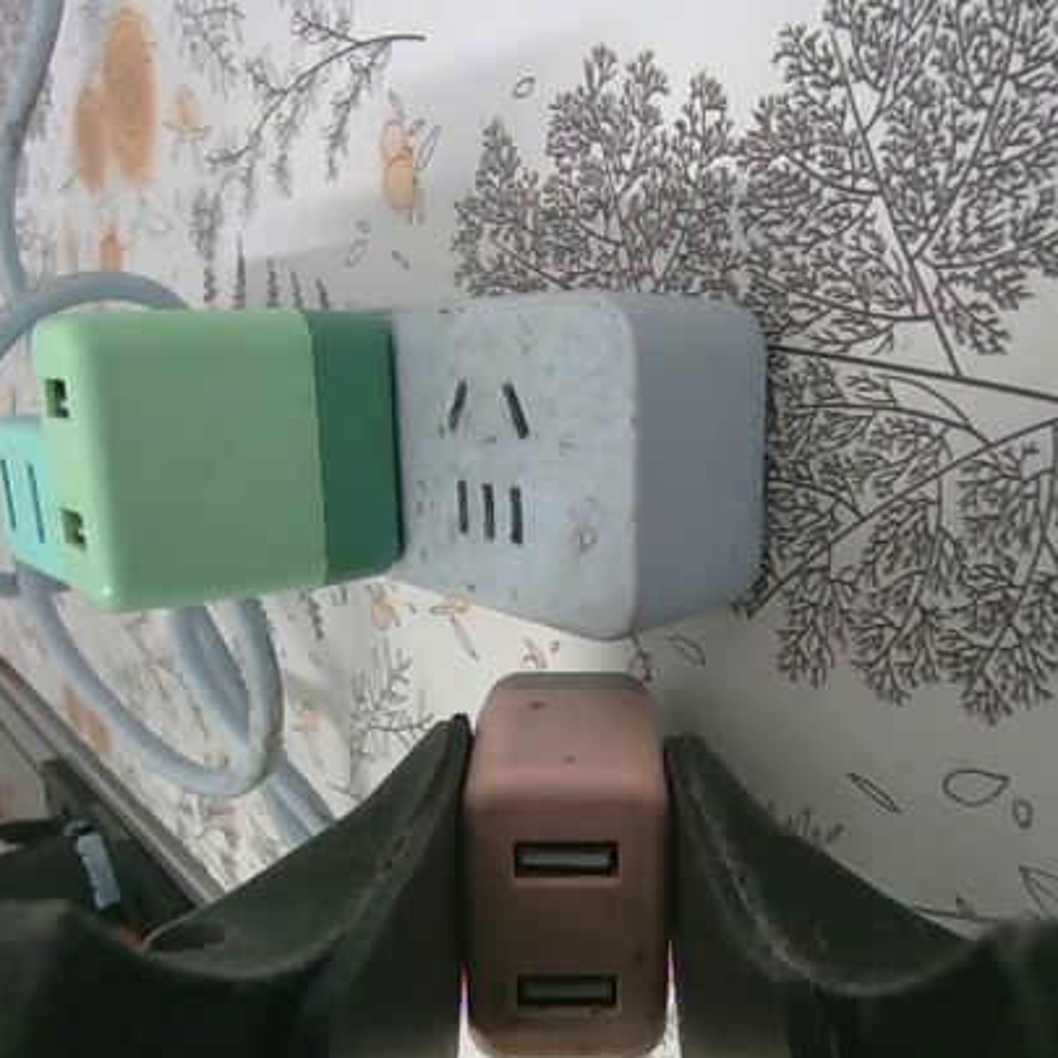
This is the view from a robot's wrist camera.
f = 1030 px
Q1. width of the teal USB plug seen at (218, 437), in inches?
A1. Roughly 1.9 in

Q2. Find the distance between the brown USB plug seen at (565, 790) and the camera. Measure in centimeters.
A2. Roughly 12.0 cm

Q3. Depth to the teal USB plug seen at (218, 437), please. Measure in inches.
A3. Roughly 5.5 in

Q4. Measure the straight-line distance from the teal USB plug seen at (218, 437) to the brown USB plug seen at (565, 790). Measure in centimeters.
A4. Roughly 6.9 cm

